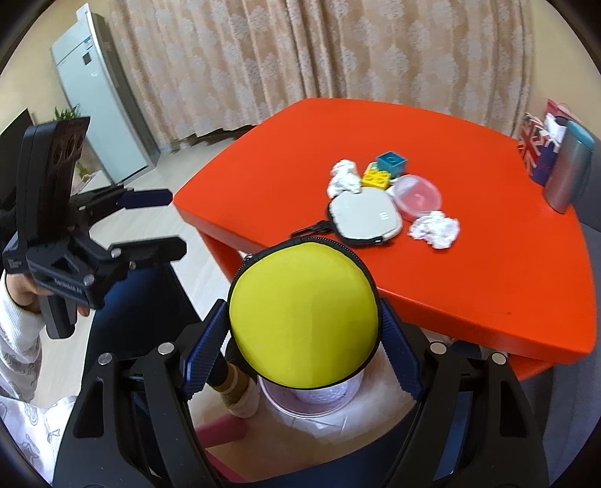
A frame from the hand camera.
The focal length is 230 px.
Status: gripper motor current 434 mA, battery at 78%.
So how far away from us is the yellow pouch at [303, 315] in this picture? 9.5cm.
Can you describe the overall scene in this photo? A gripper holds a round zippered case beside a table with a few small items on it, including crumpled white tissues and toy bricks. On the left, a person's hand holds another black gripper device. Patterned curtains hang in the background, and a metallic bottle stands at the right.
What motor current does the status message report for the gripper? The gripper motor current is reported as 434 mA.
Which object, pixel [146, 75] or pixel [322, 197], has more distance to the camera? Pixel [146, 75].
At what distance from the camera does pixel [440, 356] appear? 6.5cm.
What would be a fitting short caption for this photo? Gripper holding a round zippered pouch
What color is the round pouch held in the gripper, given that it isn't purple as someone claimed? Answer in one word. Yellow
